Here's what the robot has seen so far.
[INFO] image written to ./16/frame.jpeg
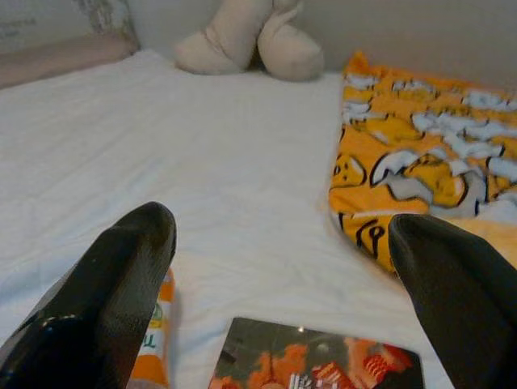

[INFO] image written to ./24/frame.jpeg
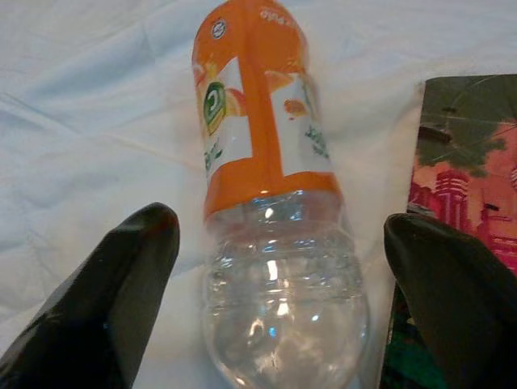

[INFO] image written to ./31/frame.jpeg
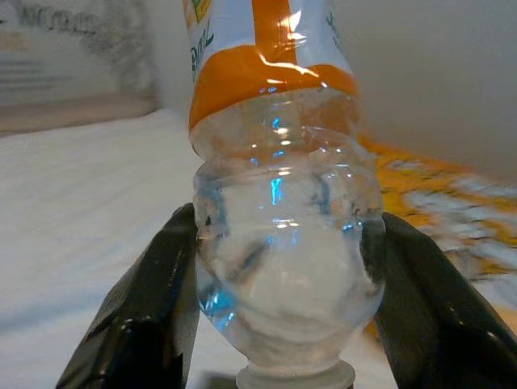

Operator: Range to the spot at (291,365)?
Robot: roughly 0.085 m
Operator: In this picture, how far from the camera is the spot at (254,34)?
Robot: roughly 0.076 m
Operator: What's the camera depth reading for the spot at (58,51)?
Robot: roughly 0.917 m
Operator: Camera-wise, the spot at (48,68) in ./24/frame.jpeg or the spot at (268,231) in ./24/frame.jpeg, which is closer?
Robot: the spot at (268,231) in ./24/frame.jpeg
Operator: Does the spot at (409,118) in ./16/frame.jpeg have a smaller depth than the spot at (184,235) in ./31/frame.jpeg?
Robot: no
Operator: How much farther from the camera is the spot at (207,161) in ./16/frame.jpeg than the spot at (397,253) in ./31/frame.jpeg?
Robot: 0.442 m
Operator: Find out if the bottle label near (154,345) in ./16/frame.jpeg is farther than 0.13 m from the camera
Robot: yes
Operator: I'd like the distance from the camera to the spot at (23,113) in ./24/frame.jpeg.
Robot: roughly 0.202 m
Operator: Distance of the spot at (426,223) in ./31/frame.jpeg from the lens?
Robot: roughly 0.628 m
